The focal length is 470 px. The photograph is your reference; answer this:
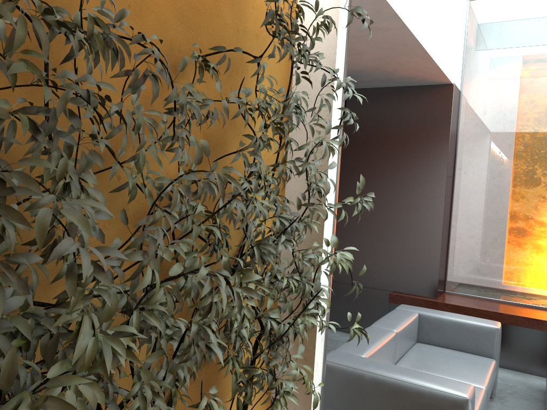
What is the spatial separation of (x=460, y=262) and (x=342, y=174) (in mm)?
1746

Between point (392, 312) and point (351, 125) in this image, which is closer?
point (392, 312)

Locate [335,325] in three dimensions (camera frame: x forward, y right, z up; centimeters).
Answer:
(591, 78, -150)

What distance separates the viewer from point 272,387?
79.9 inches

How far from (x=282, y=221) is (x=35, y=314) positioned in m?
1.10

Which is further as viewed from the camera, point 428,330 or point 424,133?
point 424,133

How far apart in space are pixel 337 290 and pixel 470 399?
3302mm

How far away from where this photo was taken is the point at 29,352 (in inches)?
43.5

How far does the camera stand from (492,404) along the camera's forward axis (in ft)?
13.3

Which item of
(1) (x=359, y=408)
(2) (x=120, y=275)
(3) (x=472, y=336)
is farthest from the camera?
(3) (x=472, y=336)

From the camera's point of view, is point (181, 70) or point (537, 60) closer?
point (181, 70)

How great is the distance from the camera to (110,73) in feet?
5.07

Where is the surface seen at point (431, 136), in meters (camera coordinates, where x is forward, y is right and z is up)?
(5.32, 1.77, 0.77)

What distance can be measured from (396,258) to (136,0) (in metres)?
4.54

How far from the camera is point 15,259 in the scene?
91 centimetres

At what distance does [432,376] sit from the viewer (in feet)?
9.30

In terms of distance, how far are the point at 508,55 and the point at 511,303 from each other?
2807 mm

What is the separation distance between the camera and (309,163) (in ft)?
6.88

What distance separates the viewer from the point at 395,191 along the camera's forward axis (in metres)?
5.53

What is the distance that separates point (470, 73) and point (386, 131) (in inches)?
46.9

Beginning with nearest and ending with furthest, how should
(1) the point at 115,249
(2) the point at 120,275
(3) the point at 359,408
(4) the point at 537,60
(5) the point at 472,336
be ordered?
(1) the point at 115,249 → (2) the point at 120,275 → (3) the point at 359,408 → (5) the point at 472,336 → (4) the point at 537,60

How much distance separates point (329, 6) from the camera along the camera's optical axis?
2.49 meters

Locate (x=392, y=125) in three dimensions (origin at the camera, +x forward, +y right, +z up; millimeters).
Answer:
(5544, 1397, 935)
